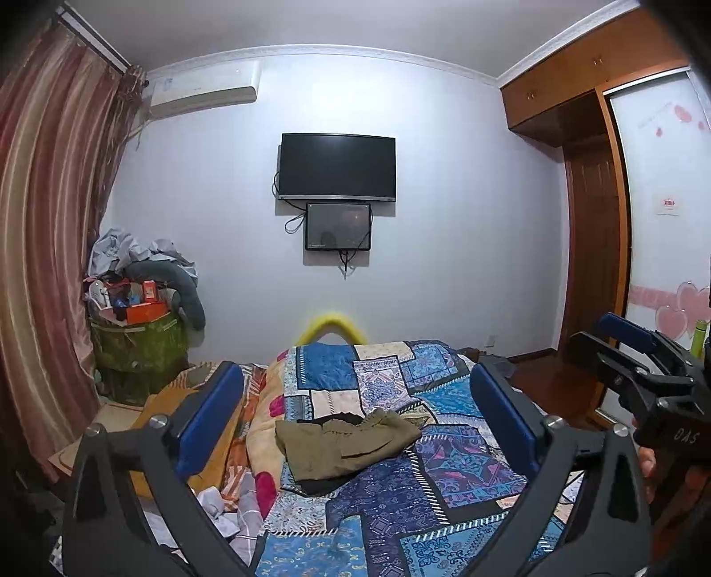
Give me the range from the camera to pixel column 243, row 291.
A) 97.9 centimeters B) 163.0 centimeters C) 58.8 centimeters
B)

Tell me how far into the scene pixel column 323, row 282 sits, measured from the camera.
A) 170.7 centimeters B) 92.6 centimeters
A)

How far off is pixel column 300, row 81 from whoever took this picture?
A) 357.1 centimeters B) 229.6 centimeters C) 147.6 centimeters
C)

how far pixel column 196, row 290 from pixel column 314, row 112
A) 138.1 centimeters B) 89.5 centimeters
A)

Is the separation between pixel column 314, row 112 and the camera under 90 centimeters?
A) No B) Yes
A)

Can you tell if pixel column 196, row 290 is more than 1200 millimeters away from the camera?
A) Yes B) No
A)

